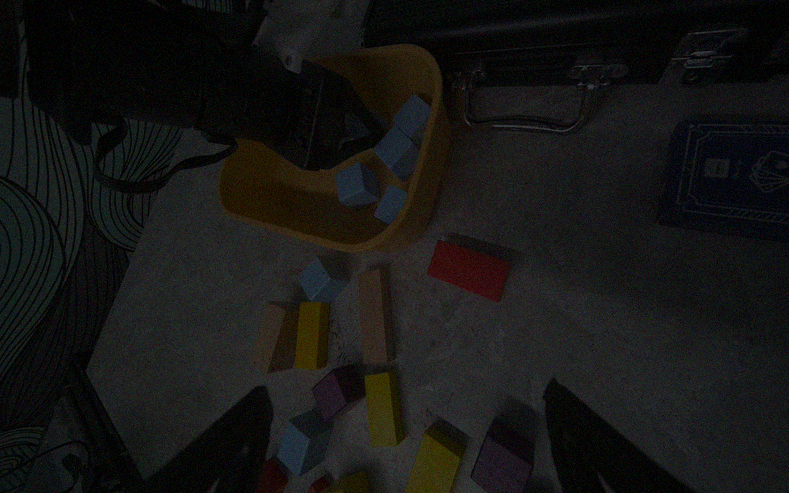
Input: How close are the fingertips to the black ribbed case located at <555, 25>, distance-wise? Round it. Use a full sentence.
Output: The black ribbed case located at <555, 25> sits 23 cm from the gripper's fingertips.
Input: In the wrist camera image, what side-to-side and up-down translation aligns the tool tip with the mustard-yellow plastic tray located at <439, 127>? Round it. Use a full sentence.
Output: Lining up the fingers on the mustard-yellow plastic tray located at <439, 127> means moving them 3 cm to the right and 7 cm up.
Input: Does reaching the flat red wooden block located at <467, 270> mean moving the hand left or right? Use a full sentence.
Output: To reach the flat red wooden block located at <467, 270>, the hand has to go right.
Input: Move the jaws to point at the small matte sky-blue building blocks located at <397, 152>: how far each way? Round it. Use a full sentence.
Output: The lateral and vertical move bringing the gripper in line with the small matte sky-blue building blocks located at <397, 152> is 0 cm to the left and 5 cm up.
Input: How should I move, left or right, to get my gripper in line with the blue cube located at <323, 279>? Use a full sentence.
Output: In the photo, the blue cube located at <323, 279> is found to the left of the gripper.
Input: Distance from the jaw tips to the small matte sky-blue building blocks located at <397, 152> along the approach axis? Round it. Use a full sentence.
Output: Along the tool axis, the small matte sky-blue building blocks located at <397, 152> sits beyond the tool tip by 19 cm.
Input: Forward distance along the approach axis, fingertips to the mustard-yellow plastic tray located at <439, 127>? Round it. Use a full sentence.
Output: Ignoring sideways offset, the mustard-yellow plastic tray located at <439, 127> is ahead of the fingertips along the gripper's axis by 16 cm.
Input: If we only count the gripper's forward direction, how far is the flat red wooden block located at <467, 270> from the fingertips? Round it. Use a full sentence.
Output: Along the gripper's pointing direction, the flat red wooden block located at <467, 270> lies ahead of the fingertips by 12 cm.
